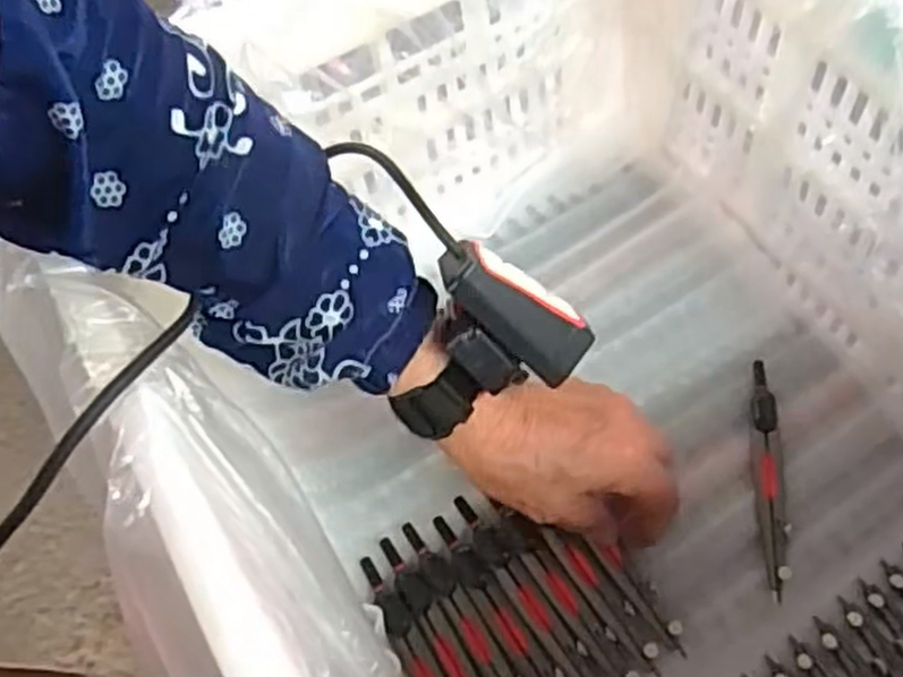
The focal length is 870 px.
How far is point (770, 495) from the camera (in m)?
0.46
